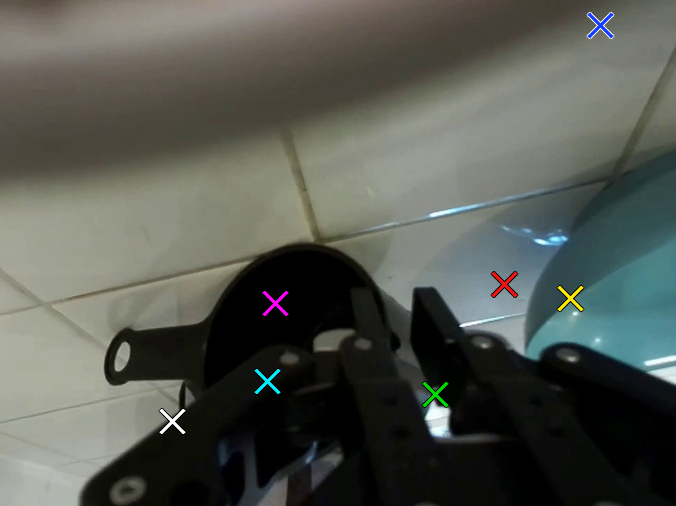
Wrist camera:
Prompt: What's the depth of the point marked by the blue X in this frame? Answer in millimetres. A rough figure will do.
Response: 137 millimeters

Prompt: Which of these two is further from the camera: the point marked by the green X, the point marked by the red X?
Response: The point marked by the red X

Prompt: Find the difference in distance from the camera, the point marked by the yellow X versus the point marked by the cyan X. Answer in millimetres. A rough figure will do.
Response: 58 millimeters

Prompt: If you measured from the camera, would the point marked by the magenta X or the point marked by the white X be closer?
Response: The point marked by the white X

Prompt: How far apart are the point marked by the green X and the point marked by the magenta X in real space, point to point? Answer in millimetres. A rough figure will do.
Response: 76 millimeters

